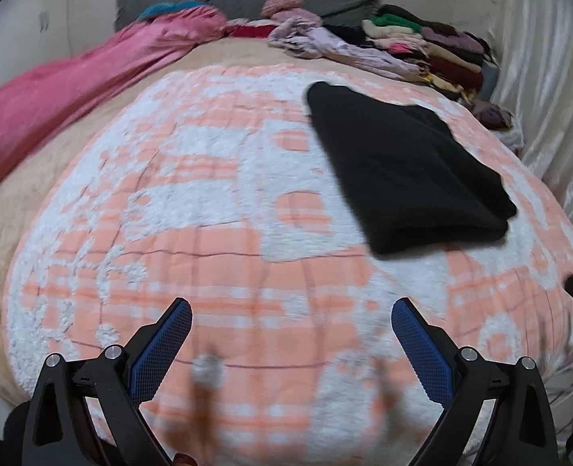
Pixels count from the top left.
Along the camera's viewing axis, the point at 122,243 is 171 millimeters out.
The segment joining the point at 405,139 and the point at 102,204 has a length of 301 millimeters.
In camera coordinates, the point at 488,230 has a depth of 205 millimeters.
